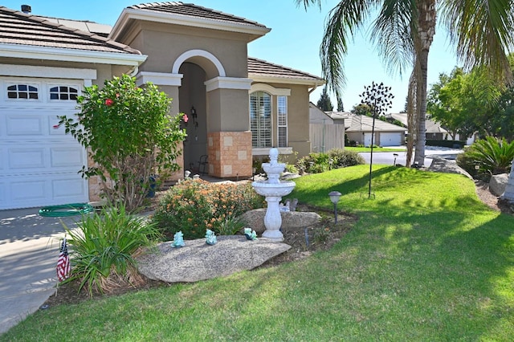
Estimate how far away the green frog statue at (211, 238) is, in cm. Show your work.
Edge pixels: (210, 229), (210, 245)
Real size ≈ 22.8 cm
Apparent size = 245 − 229 = 16 px
Focal length ≈ 390 px
Depth = focal length × real size / apparent size = 390 × 22.8 / 16 = 555.8 cm
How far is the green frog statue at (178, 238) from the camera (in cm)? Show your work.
Edge pixels: (179, 230), (179, 247)
Real size ≈ 24.3 cm
Apparent size = 247 − 230 = 17 px
Depth = focal length × real size / apparent size = 390 × 24.3 / 17 = 557.5 cm
